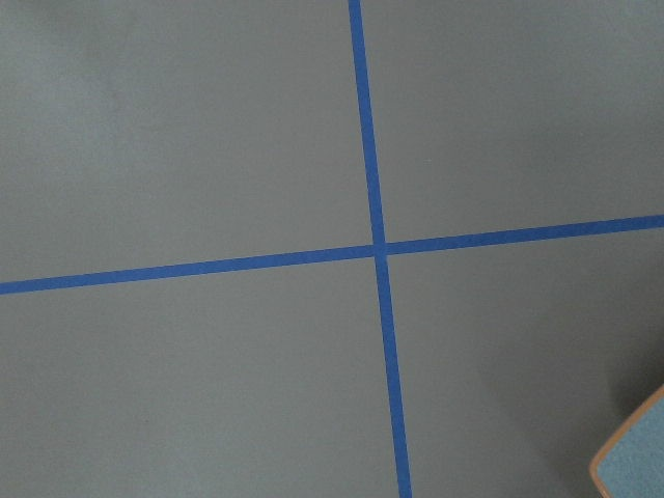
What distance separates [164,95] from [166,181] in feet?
0.246

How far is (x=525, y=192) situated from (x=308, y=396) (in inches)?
9.50

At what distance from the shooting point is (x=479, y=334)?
1.261ft

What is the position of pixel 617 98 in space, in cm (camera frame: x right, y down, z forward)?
(22.9, -12.2, 38.4)

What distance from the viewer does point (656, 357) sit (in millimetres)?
370

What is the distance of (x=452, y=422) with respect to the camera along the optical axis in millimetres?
383

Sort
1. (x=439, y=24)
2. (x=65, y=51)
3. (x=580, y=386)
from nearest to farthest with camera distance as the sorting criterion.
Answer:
(x=580, y=386) → (x=439, y=24) → (x=65, y=51)

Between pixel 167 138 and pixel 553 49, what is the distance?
1.085 feet

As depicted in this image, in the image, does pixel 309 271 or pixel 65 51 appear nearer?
pixel 309 271

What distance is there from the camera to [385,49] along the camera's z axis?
0.404 metres

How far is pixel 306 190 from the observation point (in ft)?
1.325

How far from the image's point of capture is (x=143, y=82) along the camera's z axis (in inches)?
16.64

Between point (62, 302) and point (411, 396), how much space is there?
12.14 inches

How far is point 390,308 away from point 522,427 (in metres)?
0.138

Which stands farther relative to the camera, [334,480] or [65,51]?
[65,51]

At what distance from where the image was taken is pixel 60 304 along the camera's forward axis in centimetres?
41.9

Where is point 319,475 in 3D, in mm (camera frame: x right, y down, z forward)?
(-10, 182, 390)

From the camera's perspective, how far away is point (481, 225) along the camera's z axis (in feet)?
1.276

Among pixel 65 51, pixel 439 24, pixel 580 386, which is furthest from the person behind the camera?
pixel 65 51

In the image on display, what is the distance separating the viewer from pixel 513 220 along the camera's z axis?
1.269 ft

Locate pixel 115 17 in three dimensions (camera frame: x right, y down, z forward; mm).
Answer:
(-193, -209, 429)

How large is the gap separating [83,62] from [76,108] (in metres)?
0.042

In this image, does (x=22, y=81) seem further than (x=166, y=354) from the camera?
Yes
